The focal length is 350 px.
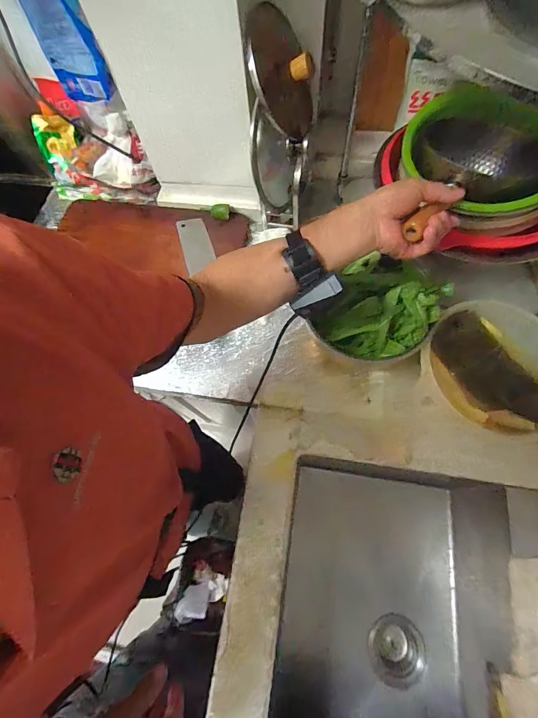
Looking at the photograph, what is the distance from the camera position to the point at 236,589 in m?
0.581

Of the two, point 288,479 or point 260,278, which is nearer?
point 260,278

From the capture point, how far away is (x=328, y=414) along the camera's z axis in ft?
2.165

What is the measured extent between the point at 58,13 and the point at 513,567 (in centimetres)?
108.6

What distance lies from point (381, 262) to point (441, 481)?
20.34 inches

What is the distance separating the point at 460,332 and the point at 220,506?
0.923 meters

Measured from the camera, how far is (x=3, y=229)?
20.5 cm

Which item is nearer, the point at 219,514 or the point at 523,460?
the point at 523,460

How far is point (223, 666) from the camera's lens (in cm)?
55.0

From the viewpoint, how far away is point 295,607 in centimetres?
81.6

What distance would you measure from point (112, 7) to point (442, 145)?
57.8cm

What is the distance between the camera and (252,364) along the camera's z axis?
686 millimetres

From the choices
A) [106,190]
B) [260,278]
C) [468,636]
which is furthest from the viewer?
[106,190]

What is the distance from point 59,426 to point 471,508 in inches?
31.20

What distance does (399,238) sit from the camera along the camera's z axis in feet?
1.352

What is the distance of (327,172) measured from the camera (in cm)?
81.8

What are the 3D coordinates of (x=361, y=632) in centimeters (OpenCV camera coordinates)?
(19.9, 56.6, 79.3)

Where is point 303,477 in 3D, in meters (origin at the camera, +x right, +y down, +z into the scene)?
(0.085, 0.270, 0.852)

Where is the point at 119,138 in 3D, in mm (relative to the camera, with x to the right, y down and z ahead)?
(-322, -484, 708)

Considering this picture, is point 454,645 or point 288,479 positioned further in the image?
point 454,645

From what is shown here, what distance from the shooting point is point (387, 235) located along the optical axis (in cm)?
40.7

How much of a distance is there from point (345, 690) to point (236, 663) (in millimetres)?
356

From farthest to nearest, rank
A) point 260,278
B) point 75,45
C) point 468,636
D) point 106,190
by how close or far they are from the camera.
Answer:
1. point 106,190
2. point 468,636
3. point 75,45
4. point 260,278
